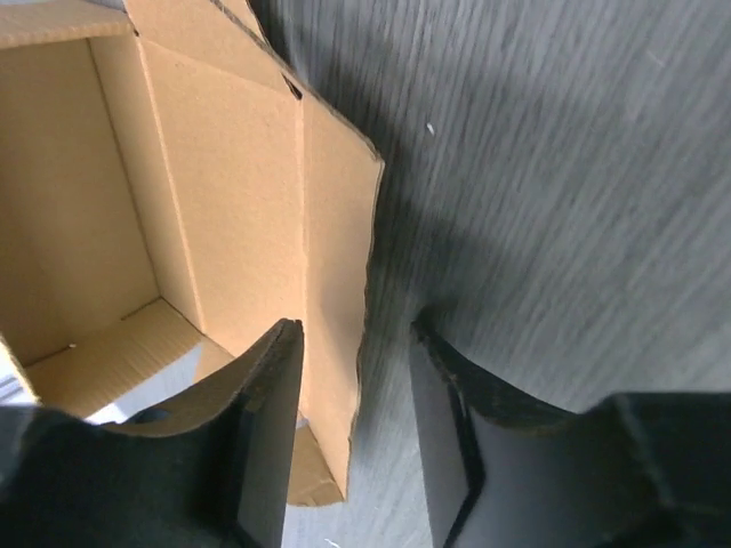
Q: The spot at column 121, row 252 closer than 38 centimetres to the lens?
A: Yep.
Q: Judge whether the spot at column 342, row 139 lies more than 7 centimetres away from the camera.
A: Yep.
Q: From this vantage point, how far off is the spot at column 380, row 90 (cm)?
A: Around 11.7 centimetres.
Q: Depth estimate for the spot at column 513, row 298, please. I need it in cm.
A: Around 12.2 centimetres.
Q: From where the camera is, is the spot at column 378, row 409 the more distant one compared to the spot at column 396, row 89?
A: Yep.
